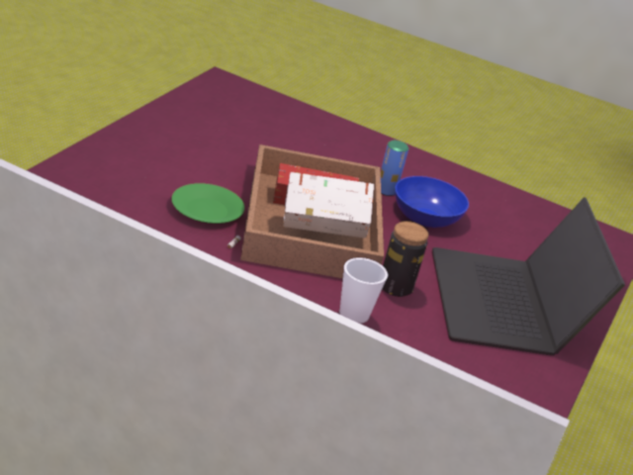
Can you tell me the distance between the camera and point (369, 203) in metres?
2.417

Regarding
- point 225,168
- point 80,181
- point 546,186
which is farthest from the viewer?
point 546,186

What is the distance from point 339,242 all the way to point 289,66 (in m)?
2.879

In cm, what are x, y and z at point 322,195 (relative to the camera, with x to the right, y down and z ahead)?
(1.4, -9.3, 241.5)

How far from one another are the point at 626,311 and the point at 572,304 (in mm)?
1793

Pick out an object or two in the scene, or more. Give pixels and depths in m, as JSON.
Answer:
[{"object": "cup", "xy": [361, 288], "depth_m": 2.192}, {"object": "plate", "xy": [208, 203], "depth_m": 2.523}]

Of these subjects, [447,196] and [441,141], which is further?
[441,141]

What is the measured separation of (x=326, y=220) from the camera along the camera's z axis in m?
2.396

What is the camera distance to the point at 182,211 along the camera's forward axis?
2447 mm

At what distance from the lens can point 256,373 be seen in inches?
80.64

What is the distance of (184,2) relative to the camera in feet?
18.593

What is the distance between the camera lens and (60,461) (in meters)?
2.418

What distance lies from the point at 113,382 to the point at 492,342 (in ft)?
2.577

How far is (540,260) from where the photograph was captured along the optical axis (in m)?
2.511

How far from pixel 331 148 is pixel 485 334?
802mm

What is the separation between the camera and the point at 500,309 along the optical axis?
237.8 cm

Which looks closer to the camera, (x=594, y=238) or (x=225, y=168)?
(x=594, y=238)

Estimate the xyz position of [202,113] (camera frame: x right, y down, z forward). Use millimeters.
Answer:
(-304, -330, 2906)
